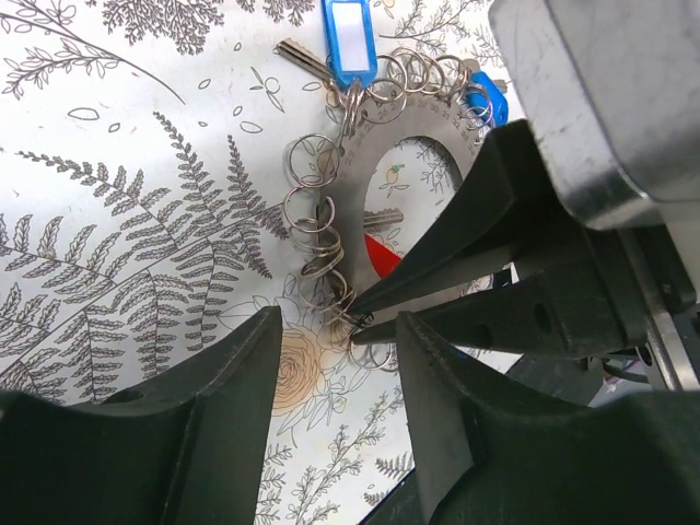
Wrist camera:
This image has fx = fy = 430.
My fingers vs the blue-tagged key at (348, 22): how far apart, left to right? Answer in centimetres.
Right: 0.4 cm.
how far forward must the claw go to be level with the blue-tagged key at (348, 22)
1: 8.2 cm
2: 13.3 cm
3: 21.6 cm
2
